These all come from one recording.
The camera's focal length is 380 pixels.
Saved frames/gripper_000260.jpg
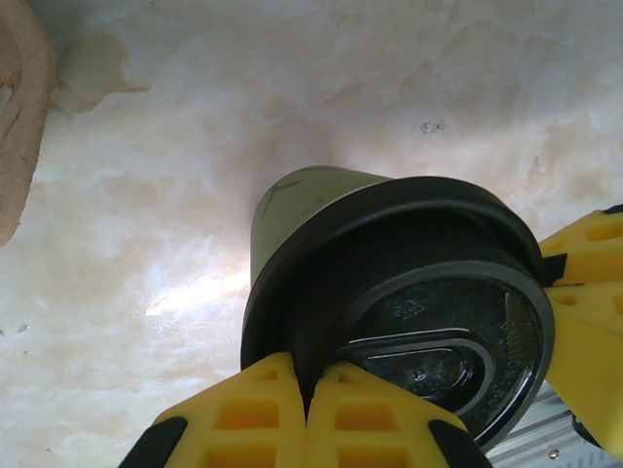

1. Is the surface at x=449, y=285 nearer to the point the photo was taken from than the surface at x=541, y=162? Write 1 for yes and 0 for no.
1
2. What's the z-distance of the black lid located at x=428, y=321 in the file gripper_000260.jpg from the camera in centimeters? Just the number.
8.9
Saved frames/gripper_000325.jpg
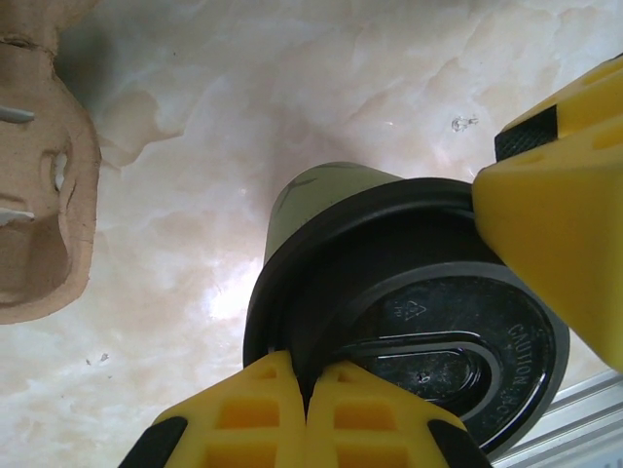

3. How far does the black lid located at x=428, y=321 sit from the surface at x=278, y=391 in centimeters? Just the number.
3.8
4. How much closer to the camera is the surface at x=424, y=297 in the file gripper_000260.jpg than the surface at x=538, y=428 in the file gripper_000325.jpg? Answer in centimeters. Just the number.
20.2
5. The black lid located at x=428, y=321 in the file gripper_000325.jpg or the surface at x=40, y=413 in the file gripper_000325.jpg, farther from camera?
surface at x=40, y=413 in the file gripper_000325.jpg
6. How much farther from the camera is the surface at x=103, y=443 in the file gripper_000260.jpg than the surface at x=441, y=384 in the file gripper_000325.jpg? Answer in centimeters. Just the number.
12.5
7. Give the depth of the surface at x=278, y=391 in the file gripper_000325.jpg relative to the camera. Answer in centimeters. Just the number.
7.3
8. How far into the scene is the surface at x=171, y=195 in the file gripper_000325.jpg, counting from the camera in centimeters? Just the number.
18.7
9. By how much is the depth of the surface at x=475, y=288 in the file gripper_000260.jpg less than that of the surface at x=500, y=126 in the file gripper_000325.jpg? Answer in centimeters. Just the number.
11.0
